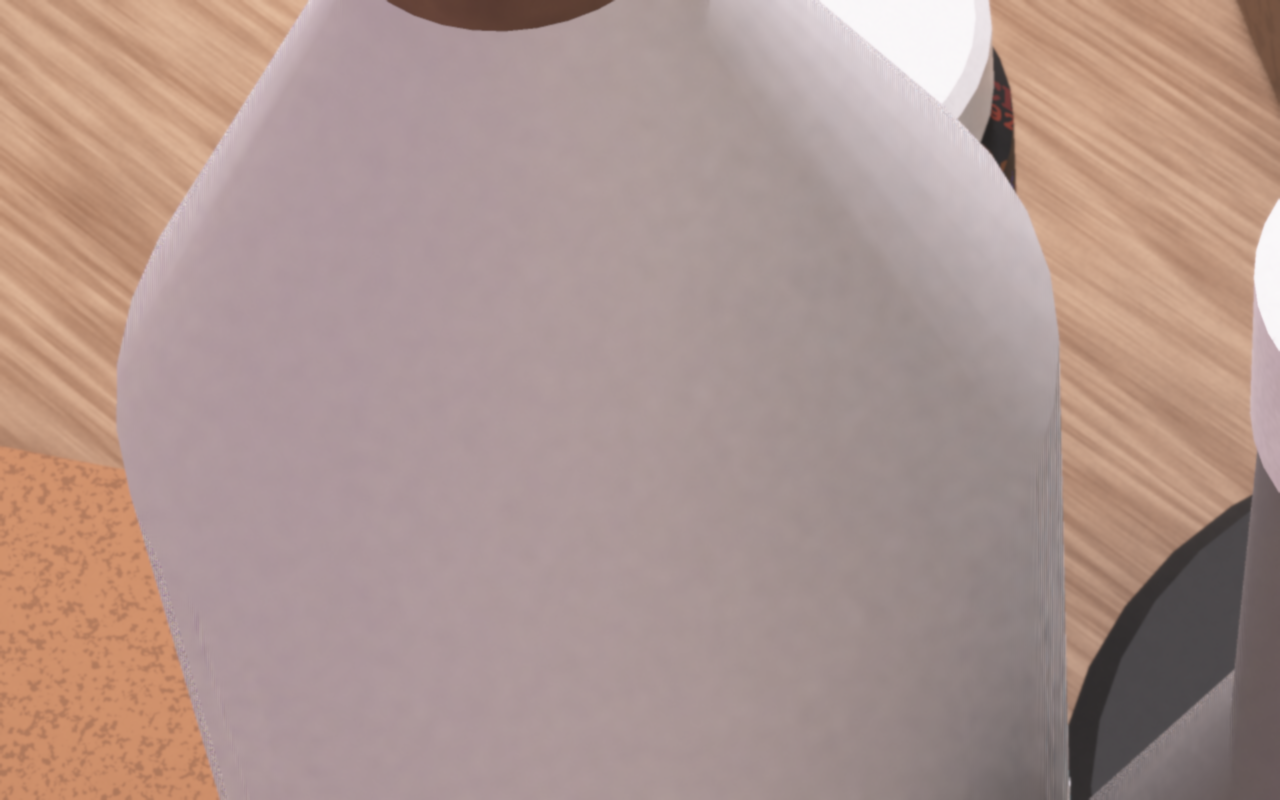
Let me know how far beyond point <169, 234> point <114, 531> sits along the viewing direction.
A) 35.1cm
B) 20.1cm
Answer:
B
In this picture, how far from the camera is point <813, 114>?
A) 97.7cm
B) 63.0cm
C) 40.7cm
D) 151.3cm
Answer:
C
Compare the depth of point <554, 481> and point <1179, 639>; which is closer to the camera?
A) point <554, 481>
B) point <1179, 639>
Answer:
A
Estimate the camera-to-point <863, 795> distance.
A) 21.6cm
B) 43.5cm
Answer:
B
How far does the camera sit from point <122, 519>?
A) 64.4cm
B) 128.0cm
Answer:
A
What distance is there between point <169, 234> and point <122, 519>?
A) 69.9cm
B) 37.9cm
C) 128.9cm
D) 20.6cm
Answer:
D
